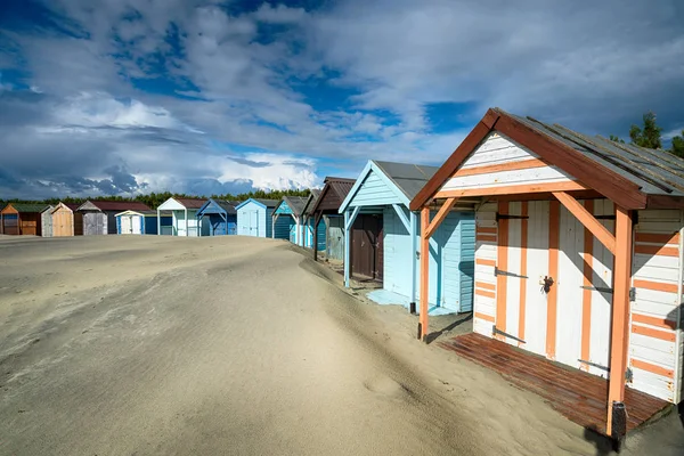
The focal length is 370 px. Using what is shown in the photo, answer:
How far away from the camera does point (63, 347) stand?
6348mm

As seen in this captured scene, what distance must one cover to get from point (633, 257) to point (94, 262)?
1856 centimetres

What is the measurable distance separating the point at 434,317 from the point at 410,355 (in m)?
2.70

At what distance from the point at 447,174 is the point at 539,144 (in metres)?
1.69

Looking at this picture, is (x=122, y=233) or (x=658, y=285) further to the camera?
(x=122, y=233)

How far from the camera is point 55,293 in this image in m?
10.2

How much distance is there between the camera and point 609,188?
396 centimetres

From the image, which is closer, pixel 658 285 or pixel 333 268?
pixel 658 285

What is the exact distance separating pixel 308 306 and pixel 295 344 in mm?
2270

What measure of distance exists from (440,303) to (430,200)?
4307mm

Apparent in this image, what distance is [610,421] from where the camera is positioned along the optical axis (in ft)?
13.1

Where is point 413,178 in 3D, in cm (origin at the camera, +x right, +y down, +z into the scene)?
(210, -146, 1087)

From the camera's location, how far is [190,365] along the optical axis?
558cm

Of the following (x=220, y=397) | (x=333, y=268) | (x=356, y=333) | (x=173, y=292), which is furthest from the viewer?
(x=333, y=268)

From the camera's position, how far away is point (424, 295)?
7035mm

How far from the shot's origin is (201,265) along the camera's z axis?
14180mm

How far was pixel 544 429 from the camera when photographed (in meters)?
4.27

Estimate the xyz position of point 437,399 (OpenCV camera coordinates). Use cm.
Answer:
(126, 228, 490)

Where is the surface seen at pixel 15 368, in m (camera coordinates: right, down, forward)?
(-4.91, 2.11, 5.55)

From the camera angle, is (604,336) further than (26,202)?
No

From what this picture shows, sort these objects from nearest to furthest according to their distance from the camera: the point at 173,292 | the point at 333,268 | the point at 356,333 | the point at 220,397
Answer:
the point at 220,397 → the point at 356,333 → the point at 173,292 → the point at 333,268

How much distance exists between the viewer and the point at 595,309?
5402 mm

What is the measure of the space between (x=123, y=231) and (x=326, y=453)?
131 ft
